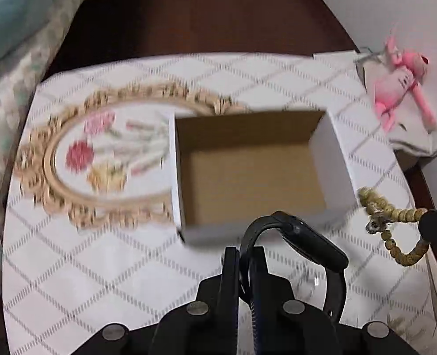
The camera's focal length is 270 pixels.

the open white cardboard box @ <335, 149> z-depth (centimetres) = 27.4
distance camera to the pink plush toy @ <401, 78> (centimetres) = 66.3
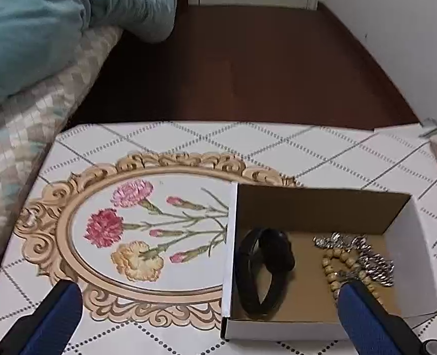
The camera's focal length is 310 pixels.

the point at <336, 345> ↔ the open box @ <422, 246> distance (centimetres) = 11.6
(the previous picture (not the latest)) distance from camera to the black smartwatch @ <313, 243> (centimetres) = 12.4
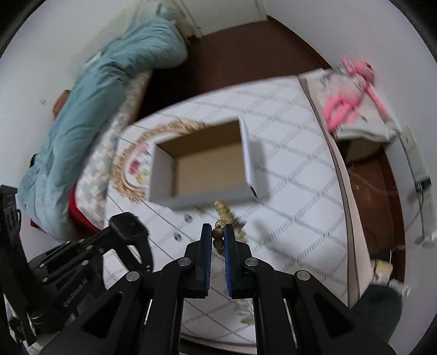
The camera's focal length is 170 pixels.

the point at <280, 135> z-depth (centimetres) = 29.6
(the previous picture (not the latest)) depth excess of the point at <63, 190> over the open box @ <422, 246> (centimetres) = 11.5
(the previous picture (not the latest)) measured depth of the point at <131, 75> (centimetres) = 132.4
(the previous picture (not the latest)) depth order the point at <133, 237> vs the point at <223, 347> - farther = point at <133, 237>
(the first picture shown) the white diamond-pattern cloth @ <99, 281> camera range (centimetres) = 26.2
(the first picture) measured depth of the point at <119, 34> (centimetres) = 106.8
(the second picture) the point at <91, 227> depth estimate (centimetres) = 31.2
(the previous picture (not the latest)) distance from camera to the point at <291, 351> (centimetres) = 23.4
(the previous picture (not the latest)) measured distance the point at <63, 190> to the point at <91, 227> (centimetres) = 7.1
